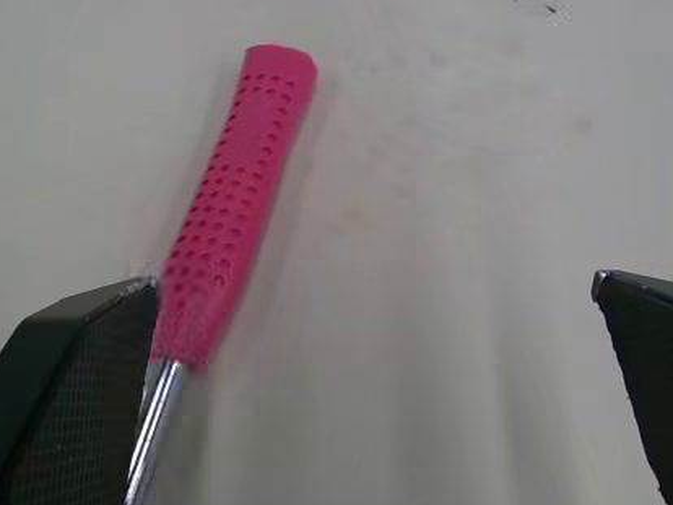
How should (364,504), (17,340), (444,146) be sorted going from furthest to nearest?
(444,146) → (364,504) → (17,340)

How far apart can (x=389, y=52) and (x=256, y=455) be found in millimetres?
128

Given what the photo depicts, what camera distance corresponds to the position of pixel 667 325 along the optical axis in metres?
0.084

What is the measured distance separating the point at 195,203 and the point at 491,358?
3.37 inches

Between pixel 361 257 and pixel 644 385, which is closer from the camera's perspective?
pixel 644 385

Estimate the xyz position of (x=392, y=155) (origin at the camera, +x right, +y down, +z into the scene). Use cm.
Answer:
(1.6, -2.8, 18.5)

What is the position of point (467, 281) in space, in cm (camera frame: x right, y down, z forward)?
(3.4, 0.8, 16.6)

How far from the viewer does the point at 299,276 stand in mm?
166

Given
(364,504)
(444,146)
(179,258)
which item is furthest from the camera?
(444,146)

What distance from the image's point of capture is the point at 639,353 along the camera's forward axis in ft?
0.301

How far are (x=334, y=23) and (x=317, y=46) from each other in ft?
0.038

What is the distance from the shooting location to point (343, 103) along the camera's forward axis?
193 millimetres

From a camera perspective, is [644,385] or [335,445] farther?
[335,445]

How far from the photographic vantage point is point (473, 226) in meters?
0.174

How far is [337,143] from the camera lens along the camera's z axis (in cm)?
18.6

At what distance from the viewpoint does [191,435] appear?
0.486 ft

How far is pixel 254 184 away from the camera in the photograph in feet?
0.569

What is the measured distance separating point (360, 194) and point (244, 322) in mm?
48

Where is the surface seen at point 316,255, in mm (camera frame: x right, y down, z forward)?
(-5, 1, 169)

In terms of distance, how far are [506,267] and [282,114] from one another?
7.7 cm

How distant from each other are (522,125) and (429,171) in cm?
3.3

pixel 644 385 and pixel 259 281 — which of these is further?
pixel 259 281

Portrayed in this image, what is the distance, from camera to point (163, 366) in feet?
0.504
